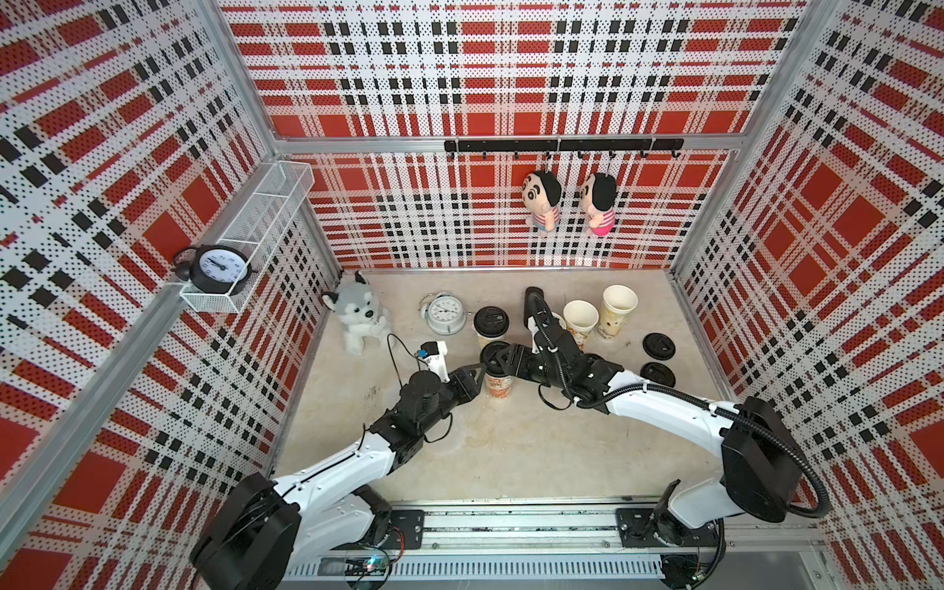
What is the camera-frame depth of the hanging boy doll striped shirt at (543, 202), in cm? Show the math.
Edge pixels: (543, 170), (543, 234)
True size: about 16.7 cm
Size in the image = 234 - 170 = 64 px
Focal length: about 360 px
Distance = focal length * true size / size in the image = 360 * 16.7 / 64 = 93.9 cm
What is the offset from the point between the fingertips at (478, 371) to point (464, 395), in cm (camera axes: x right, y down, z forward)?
-2.2, 3.0, -10.3
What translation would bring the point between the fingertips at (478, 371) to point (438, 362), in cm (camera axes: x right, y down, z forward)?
-7.7, -3.5, -8.9
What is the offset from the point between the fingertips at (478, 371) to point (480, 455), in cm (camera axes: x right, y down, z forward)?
0.5, 20.4, 2.9
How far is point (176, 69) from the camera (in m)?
0.65
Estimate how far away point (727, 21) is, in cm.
74.0
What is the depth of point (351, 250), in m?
1.21
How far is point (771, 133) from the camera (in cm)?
86.8
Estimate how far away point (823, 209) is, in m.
0.73
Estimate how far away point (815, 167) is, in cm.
74.5
